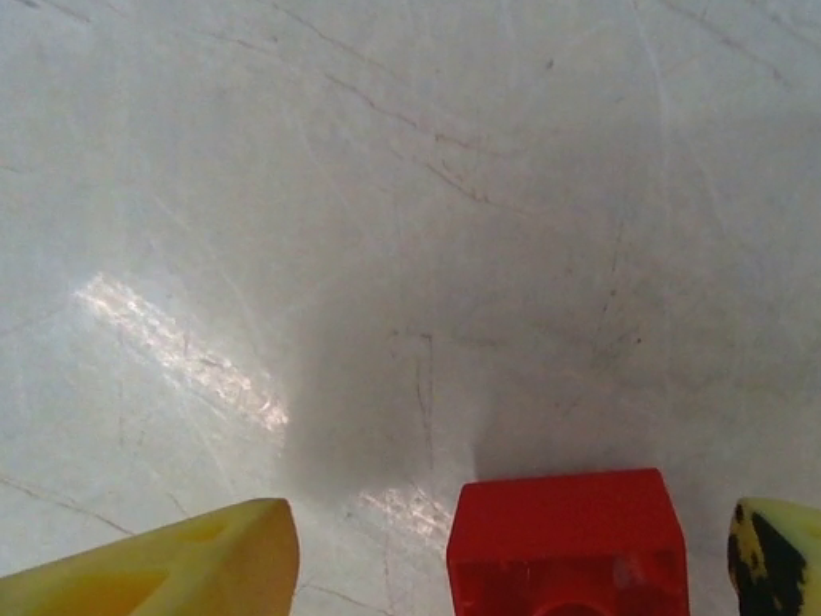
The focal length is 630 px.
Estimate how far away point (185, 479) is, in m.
0.11
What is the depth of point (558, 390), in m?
0.10
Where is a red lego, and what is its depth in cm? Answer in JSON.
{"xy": [568, 565], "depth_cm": 8.4}
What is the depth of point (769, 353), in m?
0.10
